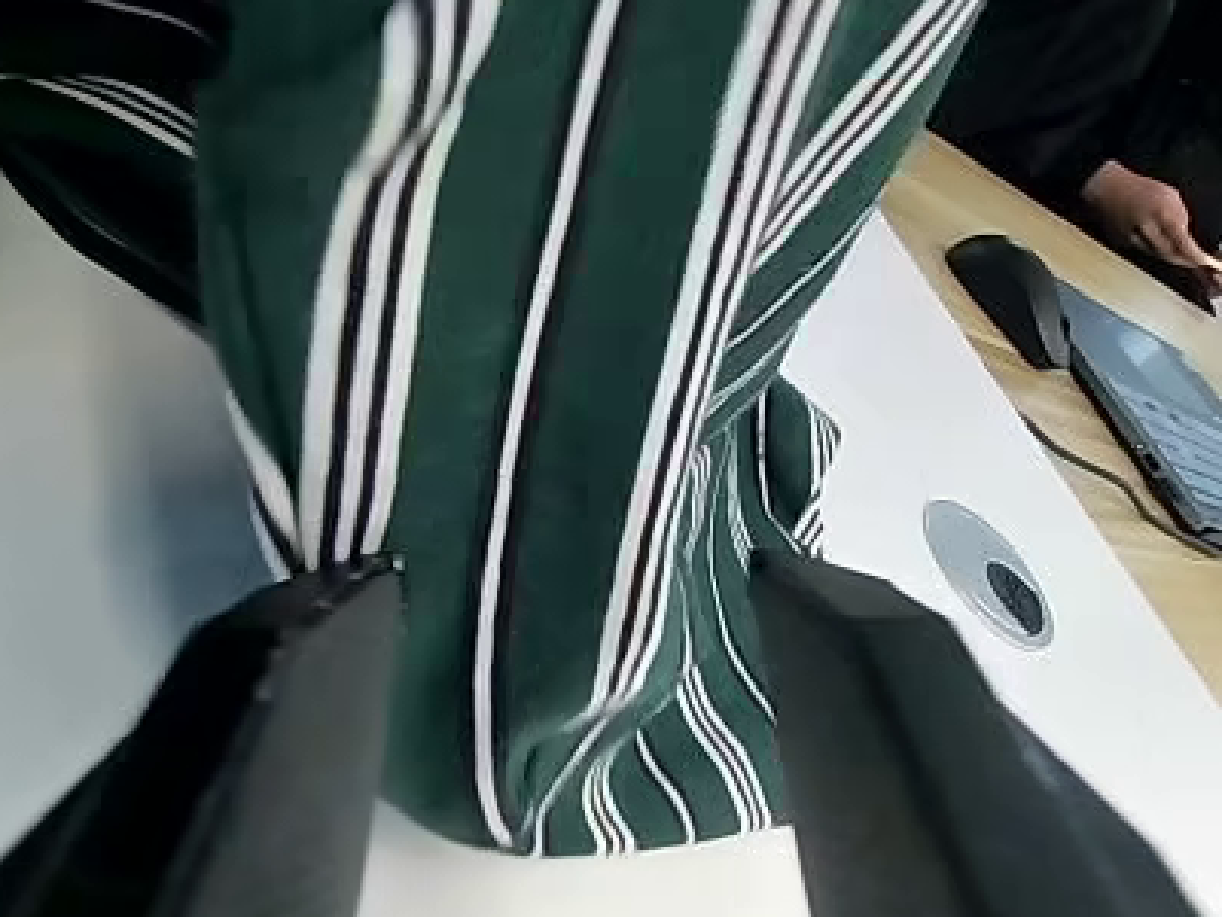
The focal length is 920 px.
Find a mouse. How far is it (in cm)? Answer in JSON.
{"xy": [1004, 275], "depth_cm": 52.4}
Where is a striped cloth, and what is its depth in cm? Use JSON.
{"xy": [577, 83], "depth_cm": 8.9}
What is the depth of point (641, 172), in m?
0.10
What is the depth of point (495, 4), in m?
0.08
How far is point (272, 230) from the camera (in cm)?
9.0
